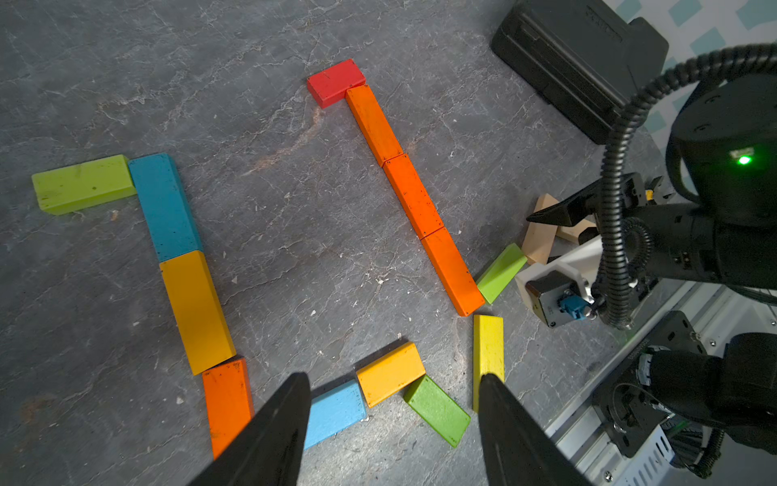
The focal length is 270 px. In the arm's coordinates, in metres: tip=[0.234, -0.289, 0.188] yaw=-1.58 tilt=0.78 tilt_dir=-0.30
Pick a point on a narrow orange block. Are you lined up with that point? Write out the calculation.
Narrow orange block: at (225, 380)
Going straight down, the gripper lands at: (341, 344)
Gap right in the picture ≈ -0.092 m
Gap up in the picture ≈ -0.022 m
Picture right, in the arm's axes = (cos(yaw), sin(yaw)) = (cos(-1.58), sin(-1.58)) = (-0.009, -1.000)
Picture up, in the arm's axes = (-sin(yaw), cos(yaw)) = (1.000, -0.009)
Move = gap right · picture right + gap up · picture up = -0.092 · (-0.009, -1.000) + (-0.022) · (1.000, -0.009) = (-0.021, 0.092) m
New position = tip + move = (0.234, -0.289) + (-0.021, 0.092) = (0.213, -0.197) m
Length of the move = √((-0.021)² + 0.092²) = 0.094 m
Lined up (within 0.02 m)? 0.094 ≥ 0.02, so no
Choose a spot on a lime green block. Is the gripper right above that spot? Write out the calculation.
Lime green block: at (74, 188)
Going straight down, the gripper lands at: (341, 344)
Gap right in the picture ≈ -0.220 m
Gap up in the picture ≈ 0.117 m
Picture right, in the arm's axes = (cos(yaw), sin(yaw)) = (cos(-1.58), sin(-1.58)) = (-0.009, -1.000)
Picture up, in the arm's axes = (-sin(yaw), cos(yaw)) = (1.000, -0.009)
Move = gap right · picture right + gap up · picture up = -0.220 · (-0.009, -1.000) + 0.117 · (1.000, -0.009) = (0.119, 0.219) m
New position = tip + move = (0.234, -0.289) + (0.119, 0.219) = (0.353, -0.070) m
Length of the move = √(0.119² + 0.219²) = 0.249 m
Lined up (within 0.02 m)? 0.249 ≥ 0.02, so no
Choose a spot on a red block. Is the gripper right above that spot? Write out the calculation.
Red block: at (336, 79)
Going straight down, the gripper lands at: (341, 344)
Gap right in the picture ≈ -0.020 m
Gap up in the picture ≈ 0.264 m
Picture right, in the arm's axes = (cos(yaw), sin(yaw)) = (cos(-1.58), sin(-1.58)) = (-0.009, -1.000)
Picture up, in the arm's axes = (-sin(yaw), cos(yaw)) = (1.000, -0.009)
Move = gap right · picture right + gap up · picture up = -0.020 · (-0.009, -1.000) + 0.264 · (1.000, -0.009) = (0.264, 0.018) m
New position = tip + move = (0.234, -0.289) + (0.264, 0.018) = (0.498, -0.271) m
Length of the move = √(0.264² + 0.018²) = 0.265 m
Lined up (within 0.02 m)? 0.265 ≥ 0.02, so no
